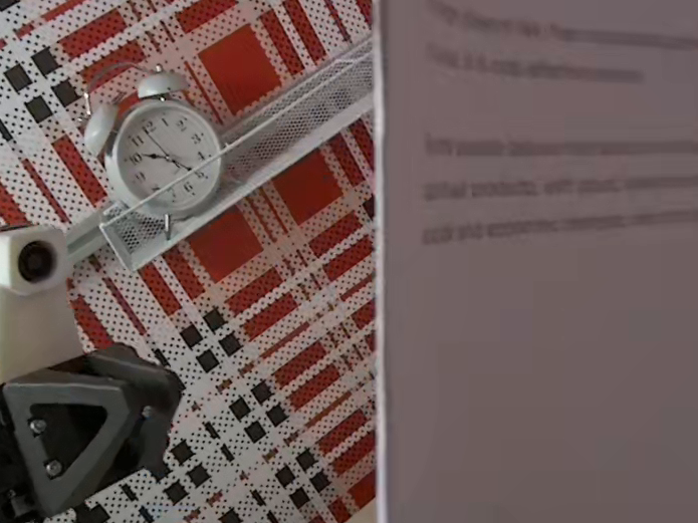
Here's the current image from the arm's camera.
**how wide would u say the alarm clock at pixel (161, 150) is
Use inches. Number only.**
4.4

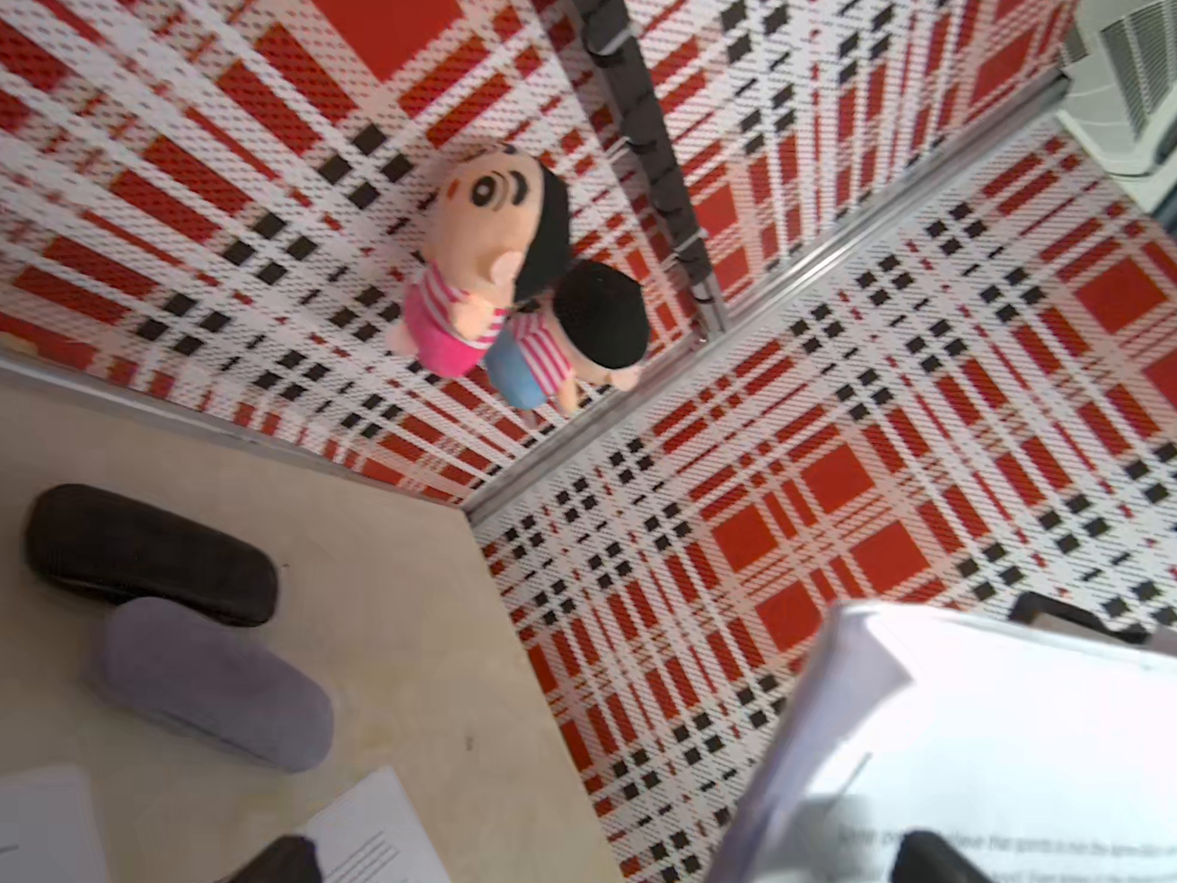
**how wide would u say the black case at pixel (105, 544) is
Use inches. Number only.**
2.2

